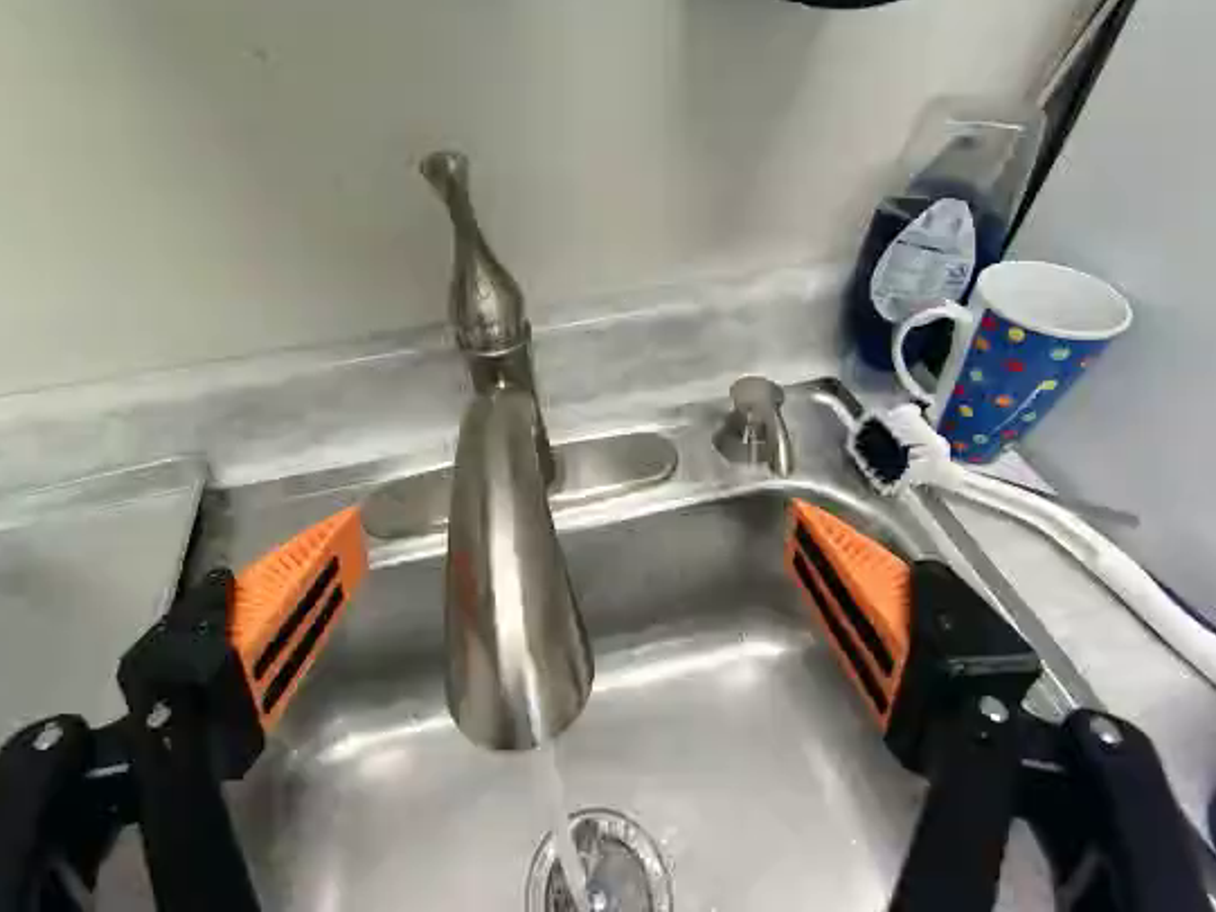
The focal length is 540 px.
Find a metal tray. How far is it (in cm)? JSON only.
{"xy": [1, 620], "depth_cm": 37.7}
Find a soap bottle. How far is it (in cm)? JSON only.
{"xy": [937, 230], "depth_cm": 38.5}
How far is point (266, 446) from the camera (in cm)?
46.3
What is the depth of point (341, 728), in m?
0.483
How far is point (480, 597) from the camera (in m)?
0.177
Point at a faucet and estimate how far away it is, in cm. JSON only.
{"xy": [516, 642], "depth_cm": 17.3}
